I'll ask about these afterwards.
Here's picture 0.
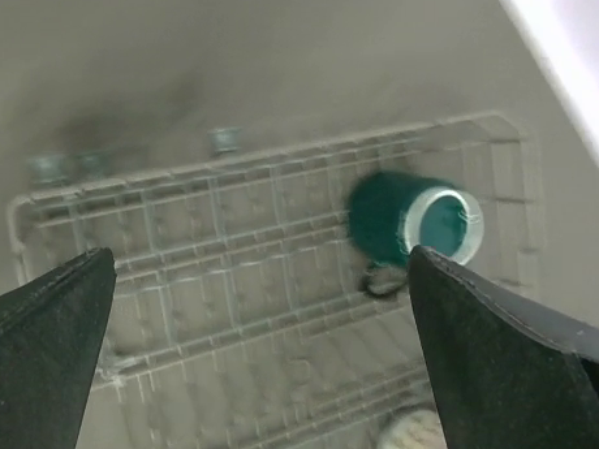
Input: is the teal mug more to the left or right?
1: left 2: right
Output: 2
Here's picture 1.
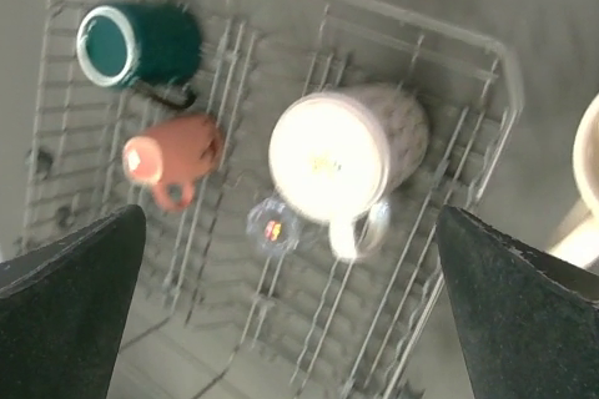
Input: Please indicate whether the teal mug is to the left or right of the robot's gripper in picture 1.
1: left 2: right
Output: 1
